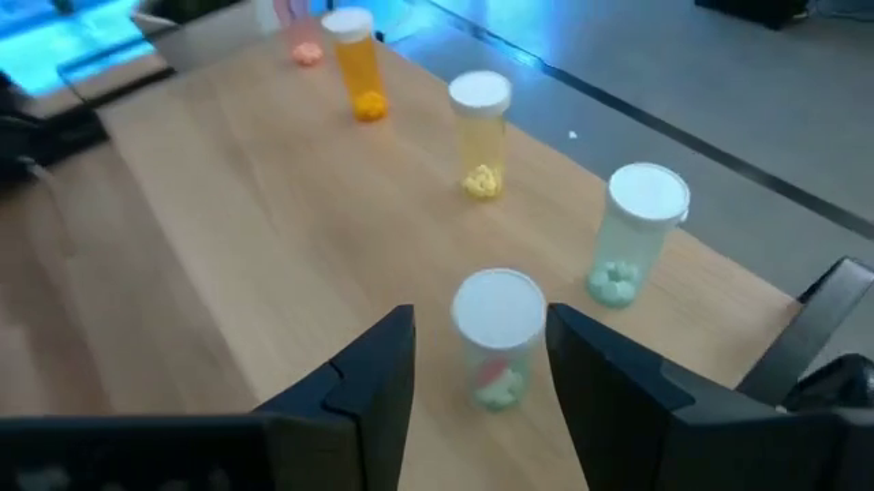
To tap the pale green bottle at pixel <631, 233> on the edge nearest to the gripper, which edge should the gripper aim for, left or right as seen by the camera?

Left

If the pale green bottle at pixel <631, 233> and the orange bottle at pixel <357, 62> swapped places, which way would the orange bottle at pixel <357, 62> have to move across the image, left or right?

Right

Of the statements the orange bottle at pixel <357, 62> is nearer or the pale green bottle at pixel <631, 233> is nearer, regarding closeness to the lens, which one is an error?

The orange bottle is nearer

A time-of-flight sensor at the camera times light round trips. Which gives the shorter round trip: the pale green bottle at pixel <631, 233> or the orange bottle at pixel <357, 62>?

The pale green bottle

